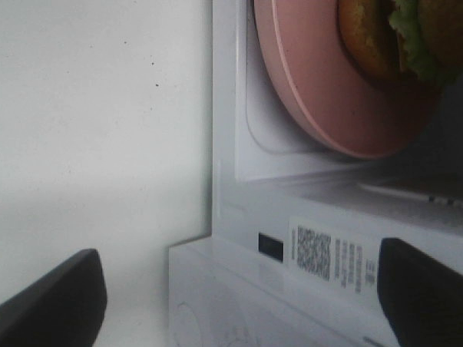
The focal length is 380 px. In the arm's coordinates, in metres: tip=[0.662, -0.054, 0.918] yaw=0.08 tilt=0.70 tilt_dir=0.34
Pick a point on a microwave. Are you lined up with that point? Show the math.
Microwave: at (219, 306)
Going straight down, the gripper lands at: (83, 187)
Offset right in the picture ≈ 0.034 m
Offset up in the picture ≈ -0.049 m
Picture right, in the arm's axes = (cos(yaw), sin(yaw)) = (cos(0.08), sin(0.08)) = (0.997, 0.080)
Picture up, in the arm's axes = (-sin(yaw), cos(yaw)) = (-0.080, 0.997)
Move = offset right × picture right + offset up × picture up = 0.034 × (0.997, 0.080) + (-0.049) × (-0.080, 0.997) = (0.038, -0.046) m
New position = tip + move = (0.662, -0.054) + (0.038, -0.046) = (0.700, -0.100) m
Distance to move = √(0.038² + (-0.046)²) = 0.060 m
Lined up (within 0.02 m)? 0.060 ≥ 0.02, so no
